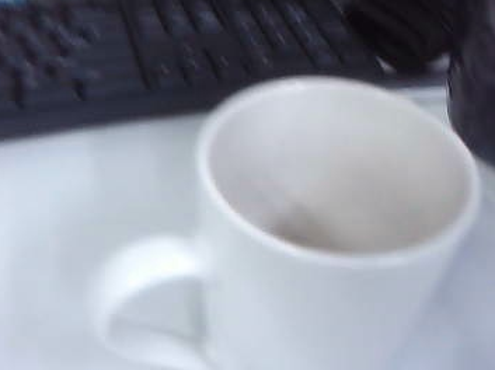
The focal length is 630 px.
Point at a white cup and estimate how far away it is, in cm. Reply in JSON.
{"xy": [337, 259], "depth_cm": 16.4}
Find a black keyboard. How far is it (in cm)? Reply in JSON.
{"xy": [2, 65], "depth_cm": 38.5}
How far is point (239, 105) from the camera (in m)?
0.208
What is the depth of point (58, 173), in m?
0.352
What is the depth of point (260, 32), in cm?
42.3
